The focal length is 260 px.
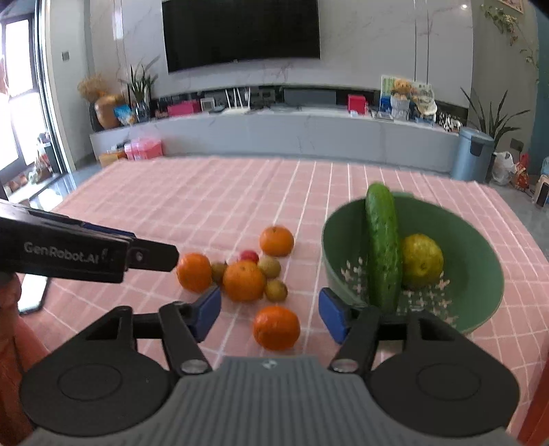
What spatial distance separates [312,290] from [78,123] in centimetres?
301.8

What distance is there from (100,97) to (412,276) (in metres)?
2.737

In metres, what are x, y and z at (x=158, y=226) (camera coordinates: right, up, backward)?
(-0.187, 0.009, -0.397)

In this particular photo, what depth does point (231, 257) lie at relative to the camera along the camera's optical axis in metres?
0.332

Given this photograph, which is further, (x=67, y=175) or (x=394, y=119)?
(x=67, y=175)

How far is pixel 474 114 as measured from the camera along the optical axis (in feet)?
4.381

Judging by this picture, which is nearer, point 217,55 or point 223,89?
point 217,55

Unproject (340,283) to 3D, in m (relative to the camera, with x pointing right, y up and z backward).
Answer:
(0.050, -0.037, -0.180)

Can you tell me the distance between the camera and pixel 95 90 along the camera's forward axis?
179.8 cm

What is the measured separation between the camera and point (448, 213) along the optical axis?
25.2cm

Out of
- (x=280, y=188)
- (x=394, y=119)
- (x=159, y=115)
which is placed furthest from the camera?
(x=159, y=115)

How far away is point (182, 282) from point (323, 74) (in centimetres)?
179.9

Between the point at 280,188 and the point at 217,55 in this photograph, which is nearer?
the point at 280,188

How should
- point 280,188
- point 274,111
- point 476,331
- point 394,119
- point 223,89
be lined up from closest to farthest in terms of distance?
point 476,331 → point 280,188 → point 394,119 → point 274,111 → point 223,89

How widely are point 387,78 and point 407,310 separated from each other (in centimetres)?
178.4

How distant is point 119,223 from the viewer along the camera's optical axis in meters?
0.414

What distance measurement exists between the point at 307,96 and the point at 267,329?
73.63 inches

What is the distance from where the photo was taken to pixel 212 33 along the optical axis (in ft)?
4.648

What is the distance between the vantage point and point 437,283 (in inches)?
10.41

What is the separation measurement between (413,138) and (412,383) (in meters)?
1.761

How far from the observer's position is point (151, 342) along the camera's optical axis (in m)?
0.228

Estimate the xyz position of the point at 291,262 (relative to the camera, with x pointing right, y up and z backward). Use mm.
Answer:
(25, -38, -318)

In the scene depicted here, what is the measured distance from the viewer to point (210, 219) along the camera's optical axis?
40.8 centimetres
